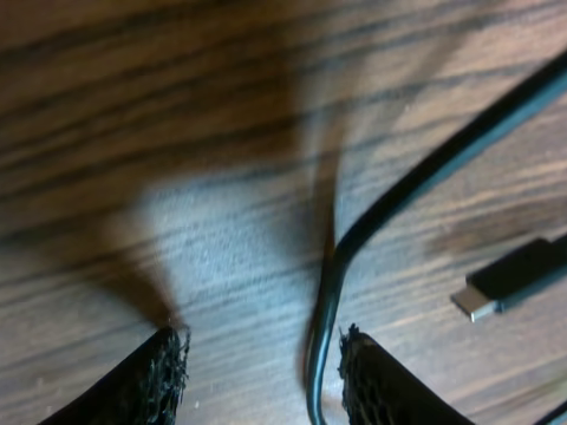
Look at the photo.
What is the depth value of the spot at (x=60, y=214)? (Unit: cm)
7.4
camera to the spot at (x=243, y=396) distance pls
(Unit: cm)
12.3
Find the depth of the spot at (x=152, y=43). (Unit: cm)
6.1
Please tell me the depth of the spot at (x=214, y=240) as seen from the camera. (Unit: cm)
8.5
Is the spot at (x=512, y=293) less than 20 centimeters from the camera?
Yes
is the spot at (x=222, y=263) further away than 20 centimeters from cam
No
